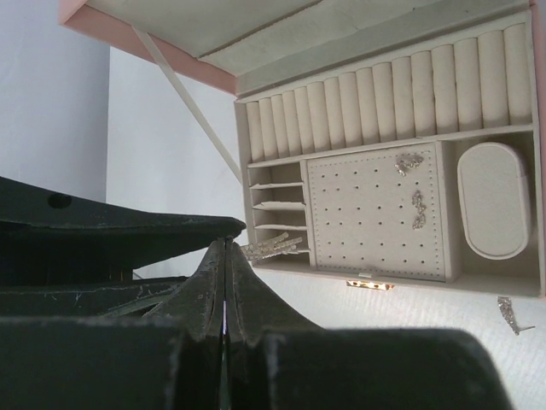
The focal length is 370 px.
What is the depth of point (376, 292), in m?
0.367
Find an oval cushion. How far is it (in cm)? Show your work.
Position in the image: (494, 199)
Edge pixels: (487, 143), (501, 259)
Span in pixels = √((501 - 487)² + (259 - 143)²) = 117 px
Real span ≈ 7.1 cm
Distance = focal length × real span / span in pixels = 370 × 7.1 / 117 = 22.5 cm
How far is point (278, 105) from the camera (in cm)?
33.8
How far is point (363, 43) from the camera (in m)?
0.266
